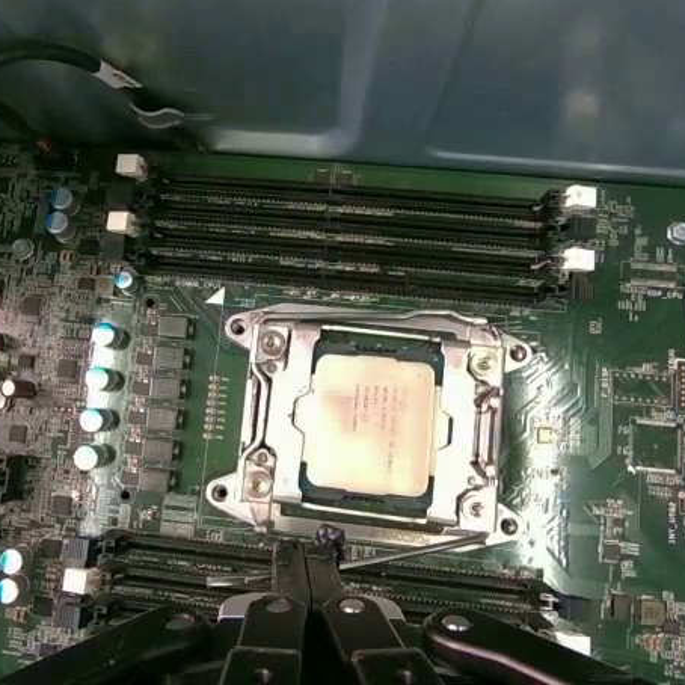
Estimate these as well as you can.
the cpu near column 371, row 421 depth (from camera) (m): 0.195
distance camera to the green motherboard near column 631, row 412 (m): 0.197
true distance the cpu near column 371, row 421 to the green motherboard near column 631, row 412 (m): 0.087
